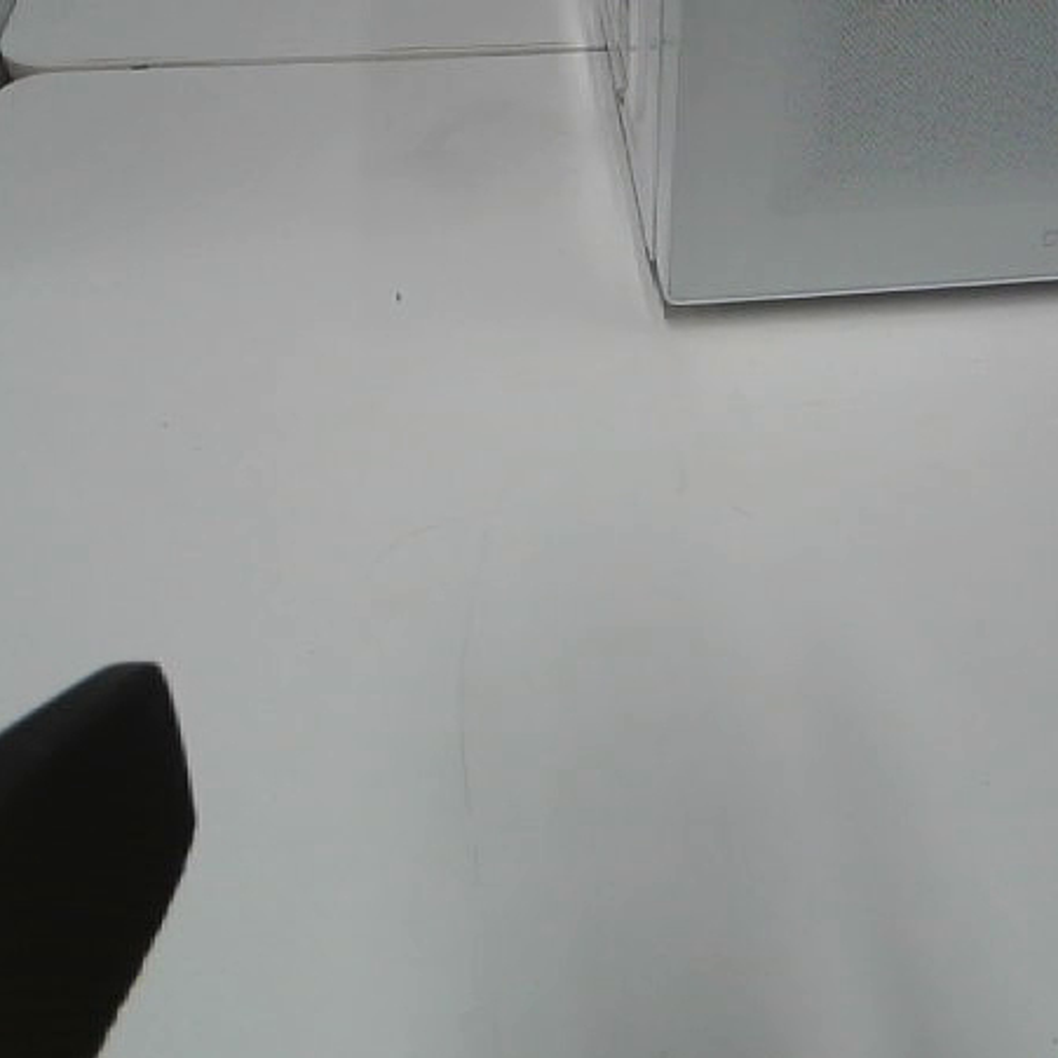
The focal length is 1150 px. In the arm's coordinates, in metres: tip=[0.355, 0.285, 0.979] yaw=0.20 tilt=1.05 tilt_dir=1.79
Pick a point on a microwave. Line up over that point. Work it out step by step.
Microwave: pixel (826, 146)
Spot straight below the gripper: below the picture
Error right in the picture ≈ 0.072 m
Error up in the picture ≈ 0.358 m
Picture right, in the arm's axes = (cos(yaw), sin(yaw)) = (cos(0.20), sin(0.20)) = (0.980, 0.199)
Picture up, in the arm's axes = (-sin(yaw), cos(yaw)) = (-0.199, 0.980)
Move = error right * picture right + error up * picture up = 0.072 * (0.980, 0.199) + 0.358 * (-0.199, 0.980) = (-0.001, 0.365) m
Goal = tip + move = (0.355, 0.285) + (-0.001, 0.365) = (0.354, 0.650) m
Length of the move = sqrt((-0.001)^2 + 0.365^2) = 0.365 m
Lined up to begin with (within 0.02 m)? 0.365 >= 0.02, so no
